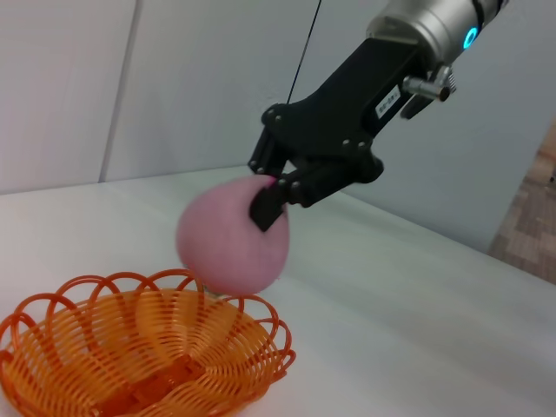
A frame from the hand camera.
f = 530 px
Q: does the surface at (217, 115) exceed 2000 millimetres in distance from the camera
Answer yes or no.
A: no
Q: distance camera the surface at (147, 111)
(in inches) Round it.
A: 23 inches
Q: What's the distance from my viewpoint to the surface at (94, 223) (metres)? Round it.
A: 0.48 metres
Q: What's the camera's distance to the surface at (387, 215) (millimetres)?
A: 824 millimetres
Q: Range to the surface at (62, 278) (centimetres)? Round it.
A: 38 centimetres
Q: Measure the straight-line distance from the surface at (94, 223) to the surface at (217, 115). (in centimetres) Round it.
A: 28 centimetres
